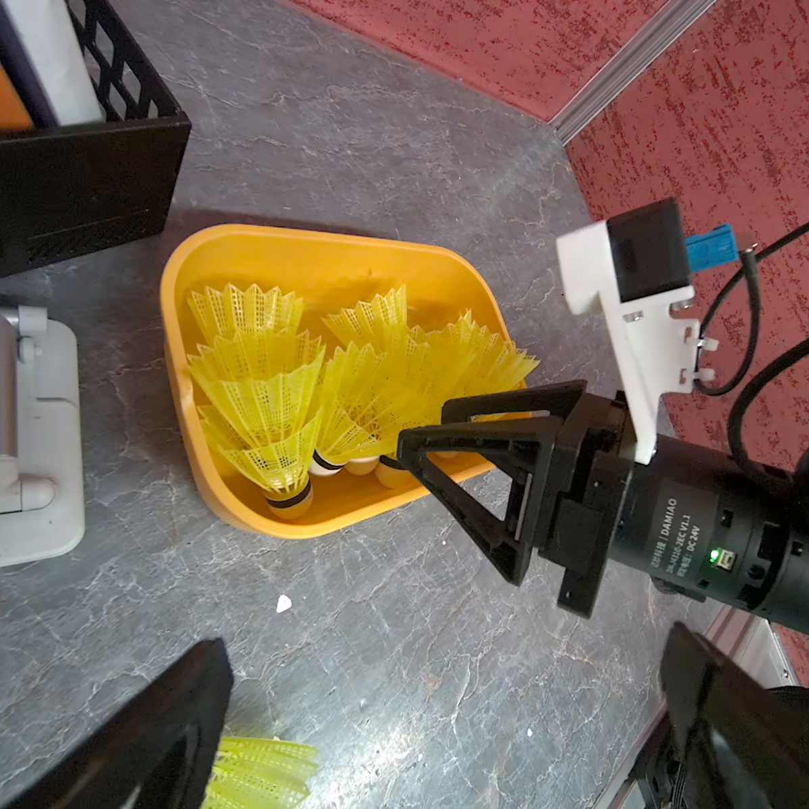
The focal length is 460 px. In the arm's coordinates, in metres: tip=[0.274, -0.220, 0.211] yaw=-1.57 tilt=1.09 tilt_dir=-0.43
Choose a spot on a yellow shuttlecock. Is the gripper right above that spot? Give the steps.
Yellow shuttlecock: pixel (262, 770)
Where the gripper would land: (206, 651)
Offset right in the picture: about 0.024 m
Offset up in the picture: about -0.045 m
Picture right, in the arm's axes = (cos(yaw), sin(yaw)) = (cos(-1.57), sin(-1.57)) = (0.001, -1.000)
Picture up, in the arm's axes = (-sin(yaw), cos(yaw)) = (1.000, 0.001)
Move = offset right * picture right + offset up * picture up = 0.024 * (0.001, -1.000) + (-0.045) * (1.000, 0.001) = (-0.045, -0.024) m
Goal = tip + move = (0.274, -0.220) + (-0.045, -0.024) = (0.229, -0.244) m
Length of the move = sqrt((-0.045)^2 + (-0.024)^2) = 0.051 m
Lined up (within 0.02 m)? 0.051 >= 0.02, so no
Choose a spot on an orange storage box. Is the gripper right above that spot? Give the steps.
Orange storage box: pixel (334, 267)
Where the gripper would land: (206, 651)
Offset right in the picture: about 0.021 m
Offset up in the picture: about 0.220 m
Picture right, in the arm's axes = (cos(yaw), sin(yaw)) = (cos(-1.57), sin(-1.57)) = (0.001, -1.000)
Picture up, in the arm's axes = (-sin(yaw), cos(yaw)) = (1.000, 0.001)
Move = offset right * picture right + offset up * picture up = 0.021 * (0.001, -1.000) + 0.220 * (1.000, 0.001) = (0.220, -0.021) m
Goal = tip + move = (0.274, -0.220) + (0.220, -0.021) = (0.494, -0.241) m
Length of the move = sqrt(0.220^2 + (-0.021)^2) = 0.221 m
Lined up (within 0.02 m)? 0.221 >= 0.02, so no
